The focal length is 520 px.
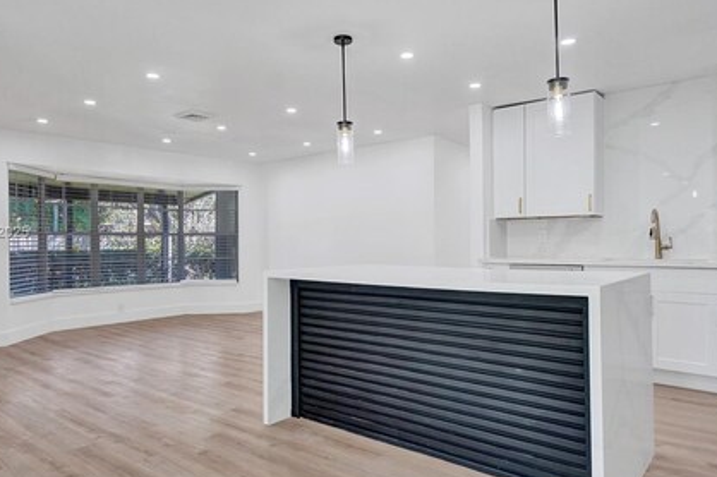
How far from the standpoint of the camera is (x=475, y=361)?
8.43 ft

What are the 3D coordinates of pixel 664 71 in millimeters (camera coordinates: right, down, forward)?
(2427, -1326, 4136)

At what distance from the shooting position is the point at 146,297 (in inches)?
312

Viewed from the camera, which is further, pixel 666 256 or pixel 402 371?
pixel 666 256

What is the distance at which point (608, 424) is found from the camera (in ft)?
6.84

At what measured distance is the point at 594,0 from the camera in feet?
9.58

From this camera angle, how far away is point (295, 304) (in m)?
3.38

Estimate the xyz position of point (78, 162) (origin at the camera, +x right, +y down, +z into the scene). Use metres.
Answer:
(-3.66, -1.00, 6.81)

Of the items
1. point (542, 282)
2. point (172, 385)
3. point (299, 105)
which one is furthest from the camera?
point (299, 105)

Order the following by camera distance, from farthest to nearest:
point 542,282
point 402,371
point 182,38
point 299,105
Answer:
point 299,105 → point 182,38 → point 402,371 → point 542,282

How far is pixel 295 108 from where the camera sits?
5288 millimetres

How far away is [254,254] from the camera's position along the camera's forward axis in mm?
8675

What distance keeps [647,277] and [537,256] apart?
8.50 ft

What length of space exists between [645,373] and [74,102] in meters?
5.17

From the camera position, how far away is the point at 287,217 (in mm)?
8372

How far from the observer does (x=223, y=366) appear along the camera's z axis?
4.86 m

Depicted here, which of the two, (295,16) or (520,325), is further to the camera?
(295,16)

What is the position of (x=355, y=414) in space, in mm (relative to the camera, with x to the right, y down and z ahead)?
(-15, 1032, 3083)

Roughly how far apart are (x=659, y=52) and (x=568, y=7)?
1177mm

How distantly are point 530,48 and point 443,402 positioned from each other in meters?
2.50

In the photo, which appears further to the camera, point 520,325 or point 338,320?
point 338,320

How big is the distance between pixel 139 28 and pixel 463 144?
491cm

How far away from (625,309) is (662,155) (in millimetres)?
2869
